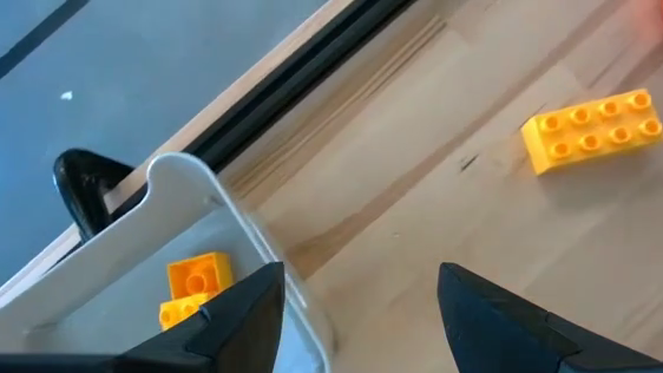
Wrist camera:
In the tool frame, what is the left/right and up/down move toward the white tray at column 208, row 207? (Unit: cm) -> left: 9.3 cm and down: 2.5 cm
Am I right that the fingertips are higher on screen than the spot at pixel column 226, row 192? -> no
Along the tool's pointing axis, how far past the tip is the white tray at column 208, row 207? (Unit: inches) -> 5.6 in
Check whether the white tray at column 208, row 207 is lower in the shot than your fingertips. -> no
